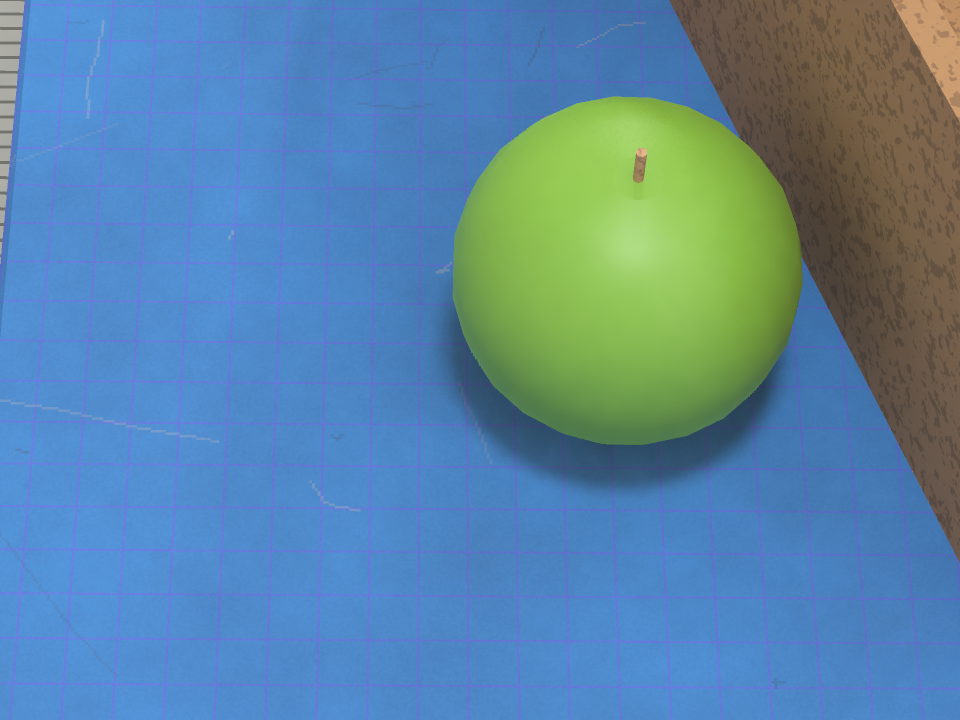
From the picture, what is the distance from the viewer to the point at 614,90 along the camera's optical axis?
79.1cm

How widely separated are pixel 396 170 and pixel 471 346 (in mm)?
84

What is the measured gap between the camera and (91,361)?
74.2 cm

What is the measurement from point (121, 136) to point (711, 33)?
157mm

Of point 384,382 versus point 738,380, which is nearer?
point 738,380

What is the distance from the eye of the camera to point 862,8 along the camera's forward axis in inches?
26.55

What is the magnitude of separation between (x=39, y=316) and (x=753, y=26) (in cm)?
19.3

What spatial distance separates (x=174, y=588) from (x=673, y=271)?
0.14 m

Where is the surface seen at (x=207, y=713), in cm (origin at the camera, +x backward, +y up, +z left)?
(-69.3, -8.2, 6.3)

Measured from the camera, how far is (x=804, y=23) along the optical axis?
0.71 m

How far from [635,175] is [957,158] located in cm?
7.5

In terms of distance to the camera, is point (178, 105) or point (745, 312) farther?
point (178, 105)

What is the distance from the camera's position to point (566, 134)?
0.69m

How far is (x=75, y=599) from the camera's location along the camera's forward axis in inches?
27.86

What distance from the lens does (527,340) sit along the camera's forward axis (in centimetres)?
68.5

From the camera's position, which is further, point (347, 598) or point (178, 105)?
point (178, 105)

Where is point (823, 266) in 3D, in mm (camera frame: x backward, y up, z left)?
(-751, 24, -86)

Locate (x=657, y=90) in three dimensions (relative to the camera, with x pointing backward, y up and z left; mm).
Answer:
(-792, 72, -47)

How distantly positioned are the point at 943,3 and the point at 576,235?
0.586 ft

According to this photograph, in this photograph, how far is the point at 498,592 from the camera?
2.335 ft

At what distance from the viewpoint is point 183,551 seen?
28.15 inches
